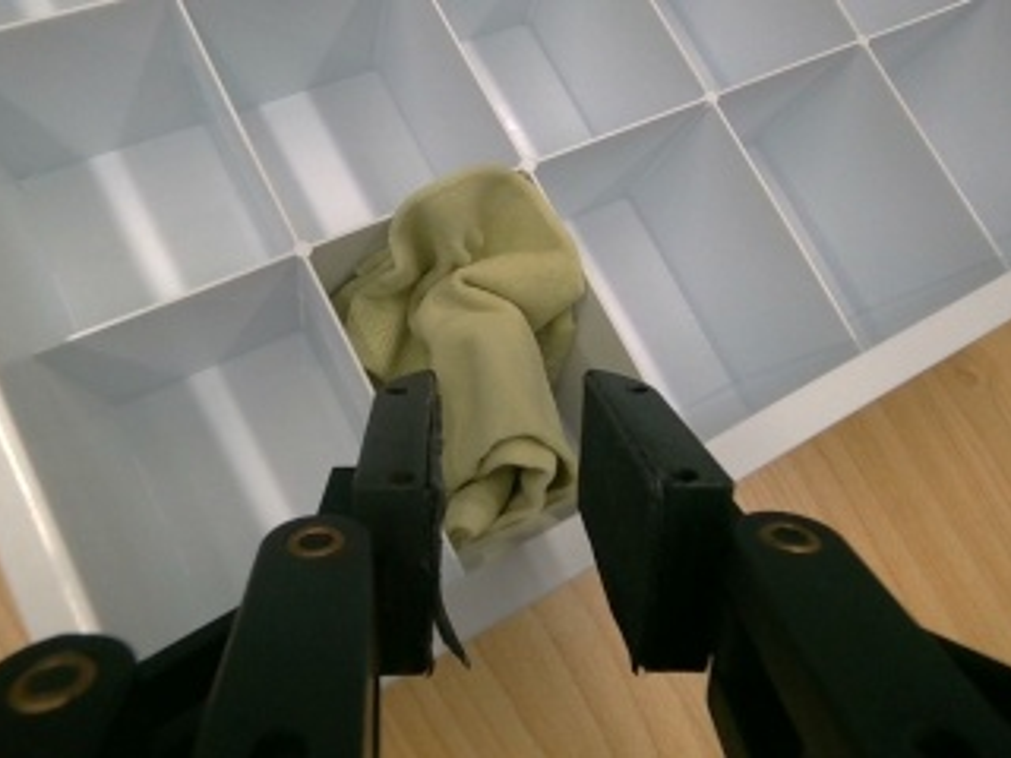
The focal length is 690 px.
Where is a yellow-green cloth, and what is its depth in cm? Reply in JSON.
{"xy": [456, 301], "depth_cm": 16.6}
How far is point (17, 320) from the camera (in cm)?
13.6
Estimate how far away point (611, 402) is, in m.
0.088
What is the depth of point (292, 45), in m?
0.200
